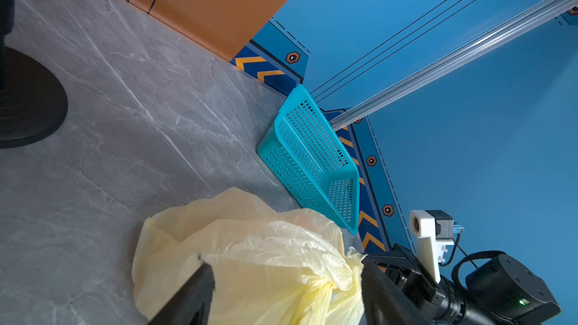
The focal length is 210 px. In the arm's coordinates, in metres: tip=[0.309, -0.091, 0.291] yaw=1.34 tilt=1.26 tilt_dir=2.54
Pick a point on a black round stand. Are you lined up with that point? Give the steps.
Black round stand: pixel (41, 104)
Where the gripper would land, going straight down: (110, 302)
Offset right in the picture ≈ -0.147 m
Offset up in the picture ≈ 0.179 m
Picture right, in the arm's axes = (cos(yaw), sin(yaw)) = (cos(1.34), sin(1.34)) = (0.229, 0.973)
Picture up, in the arm's axes = (-sin(yaw), cos(yaw)) = (-0.973, 0.229)
Move = offset right * picture right + offset up * picture up = -0.147 * (0.229, 0.973) + 0.179 * (-0.973, 0.229) = (-0.208, -0.102) m
Goal = tip + move = (0.309, -0.091) + (-0.208, -0.102) = (0.101, -0.193) m
Distance to move = sqrt((-0.208)^2 + (-0.102)^2) = 0.232 m
Lined up (within 0.02 m)? 0.232 >= 0.02, so no
